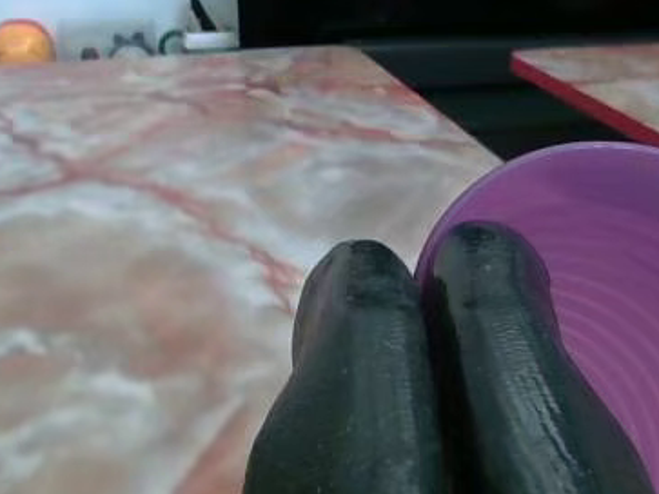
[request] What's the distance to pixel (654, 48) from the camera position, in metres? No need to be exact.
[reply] 0.89
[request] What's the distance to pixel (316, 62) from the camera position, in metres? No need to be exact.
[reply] 0.77
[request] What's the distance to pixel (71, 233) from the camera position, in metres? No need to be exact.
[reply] 0.42
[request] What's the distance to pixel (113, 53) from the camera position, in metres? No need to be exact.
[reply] 1.25
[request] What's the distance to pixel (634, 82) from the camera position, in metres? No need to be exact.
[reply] 0.75
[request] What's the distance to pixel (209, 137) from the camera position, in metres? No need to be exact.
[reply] 0.57
